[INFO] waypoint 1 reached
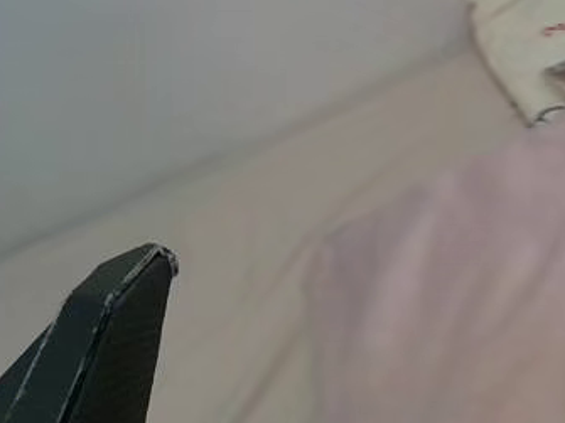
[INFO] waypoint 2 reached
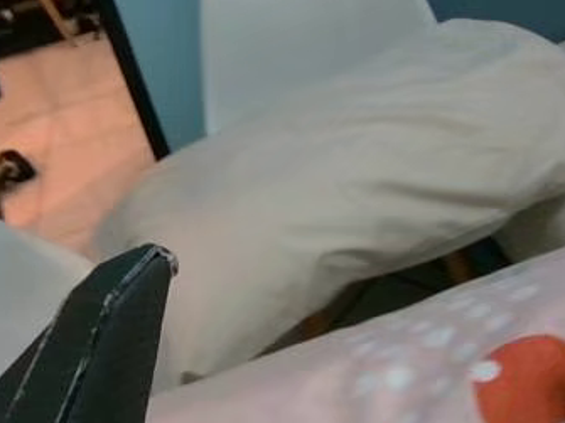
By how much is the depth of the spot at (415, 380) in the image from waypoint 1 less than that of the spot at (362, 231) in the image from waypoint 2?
36.7 centimetres
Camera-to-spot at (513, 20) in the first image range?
80.7 centimetres
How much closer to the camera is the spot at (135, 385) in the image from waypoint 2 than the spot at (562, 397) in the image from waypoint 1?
15.3 centimetres
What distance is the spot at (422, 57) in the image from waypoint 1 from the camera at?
93.1 centimetres
